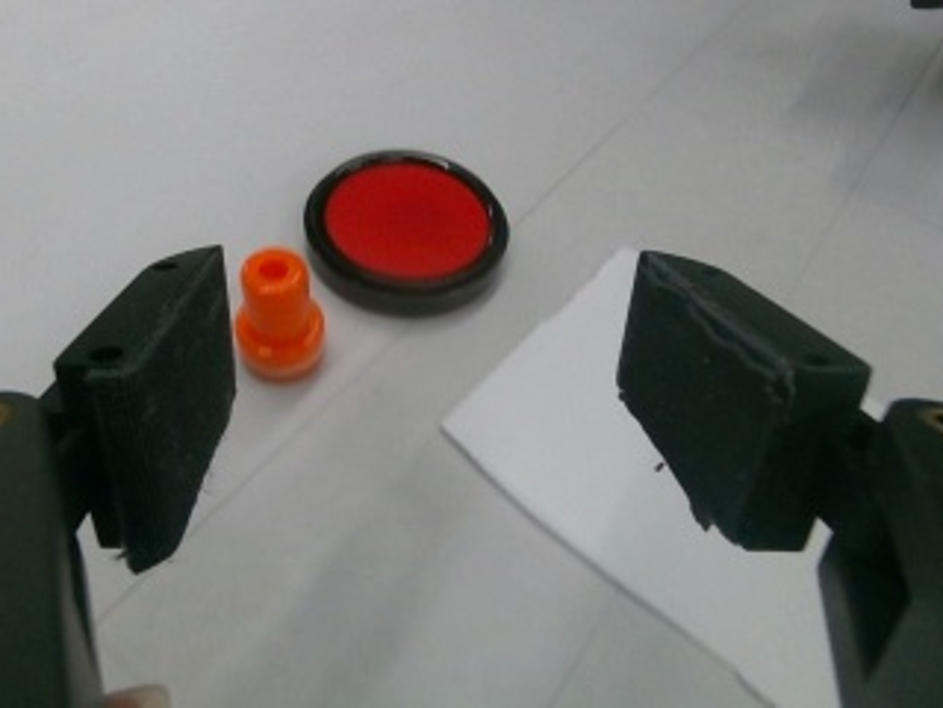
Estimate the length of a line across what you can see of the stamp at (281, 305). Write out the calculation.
Physical size: about 3.7 cm
Endpoints: (281, 249), (281, 379)
Size in the image = 379 - 249 = 130 px
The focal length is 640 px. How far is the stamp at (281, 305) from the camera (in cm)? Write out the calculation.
Depth = focal length * physical size / size in the image = 640 * 3.7 / 130 = 18.2 cm
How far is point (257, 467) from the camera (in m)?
0.17
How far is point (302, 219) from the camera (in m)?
0.23
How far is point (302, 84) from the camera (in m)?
0.27
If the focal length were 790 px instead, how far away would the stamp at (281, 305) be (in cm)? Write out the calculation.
Depth = focal length * physical size / size in the image = 790 * 3.7 / 130 = 22.5 cm
